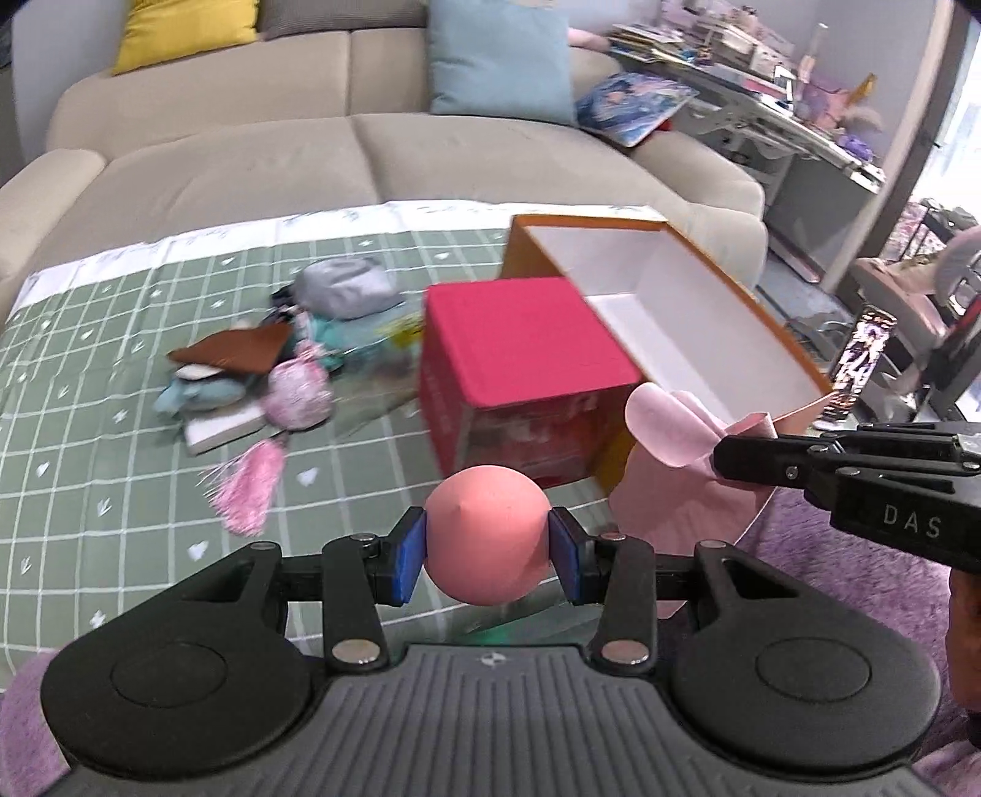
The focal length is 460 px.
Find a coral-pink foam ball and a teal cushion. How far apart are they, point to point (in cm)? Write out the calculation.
Coral-pink foam ball: pixel (488, 513), depth ≈ 13.2 cm
Teal cushion: pixel (498, 56), depth ≈ 96.6 cm
Offset in the image plane ≈ 98.2 cm
Depth offset = 96.6 − 13.2 = 83.4 cm
Distance = √(offset in the image plane² + depth offset²) = √(98.2² + 83.4²) = 128.8 cm
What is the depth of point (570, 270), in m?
0.494
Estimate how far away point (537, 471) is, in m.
0.332
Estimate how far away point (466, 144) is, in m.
0.840
